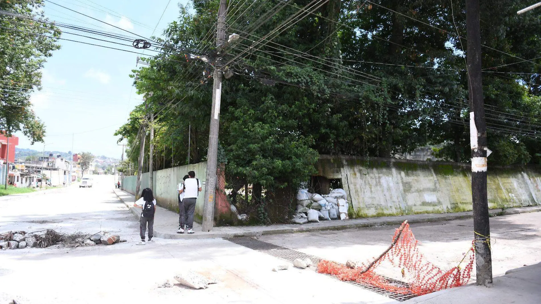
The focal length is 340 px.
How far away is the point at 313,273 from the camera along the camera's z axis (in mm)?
6270

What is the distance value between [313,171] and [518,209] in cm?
1523

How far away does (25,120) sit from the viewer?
91.9 ft

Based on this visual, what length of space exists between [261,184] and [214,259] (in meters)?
5.02

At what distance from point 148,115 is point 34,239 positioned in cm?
1617

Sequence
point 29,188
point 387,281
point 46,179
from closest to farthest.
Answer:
point 387,281 → point 29,188 → point 46,179

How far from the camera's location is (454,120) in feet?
59.6

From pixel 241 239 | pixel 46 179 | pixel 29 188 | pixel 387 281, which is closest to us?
pixel 387 281

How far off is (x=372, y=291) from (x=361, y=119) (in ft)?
37.0

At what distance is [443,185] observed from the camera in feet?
63.3

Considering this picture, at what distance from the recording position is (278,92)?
1365 centimetres

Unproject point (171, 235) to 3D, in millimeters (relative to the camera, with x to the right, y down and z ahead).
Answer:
(-2946, 2503, 10234)

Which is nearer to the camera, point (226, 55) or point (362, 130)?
point (226, 55)

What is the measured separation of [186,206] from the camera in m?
10.8

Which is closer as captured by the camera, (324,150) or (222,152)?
(222,152)

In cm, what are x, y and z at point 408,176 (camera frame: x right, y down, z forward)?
(719, 127, 1788)

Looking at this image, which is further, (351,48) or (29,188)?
(29,188)

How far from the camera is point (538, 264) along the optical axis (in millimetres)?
6367

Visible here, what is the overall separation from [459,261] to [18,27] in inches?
1036

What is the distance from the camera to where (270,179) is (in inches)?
474

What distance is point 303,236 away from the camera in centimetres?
1095

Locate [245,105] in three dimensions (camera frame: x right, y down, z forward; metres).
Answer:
(-0.91, -1.73, 12.70)

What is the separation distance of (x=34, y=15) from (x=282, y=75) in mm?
19765
